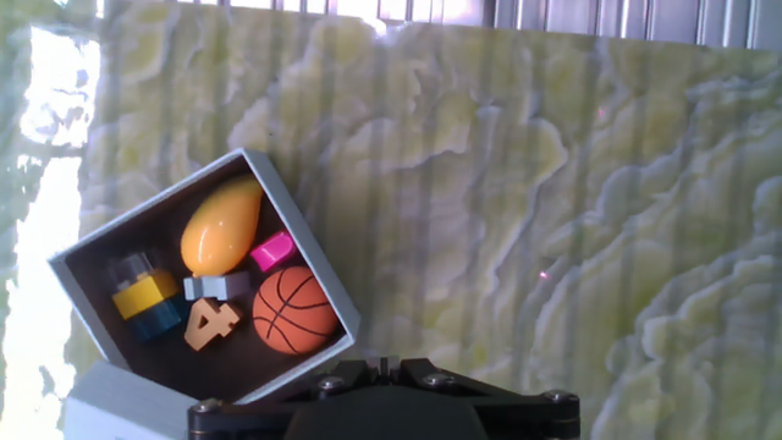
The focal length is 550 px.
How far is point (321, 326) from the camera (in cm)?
36.9
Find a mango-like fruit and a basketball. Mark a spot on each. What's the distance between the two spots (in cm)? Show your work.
Mango-like fruit: at (218, 236), depth ≈ 38.4 cm
Basketball: at (295, 318), depth ≈ 36.3 cm
Offset in the image plane ≈ 7.8 cm
Depth offset = 38.4 - 36.3 = 2.1 cm
Distance = √(offset in the image plane² + depth offset²) = √(7.8² + 2.1²) = 8.1 cm
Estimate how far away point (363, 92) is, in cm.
41.4
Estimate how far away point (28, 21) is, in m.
0.405
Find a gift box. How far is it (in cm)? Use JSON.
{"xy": [235, 370], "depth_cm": 42.3}
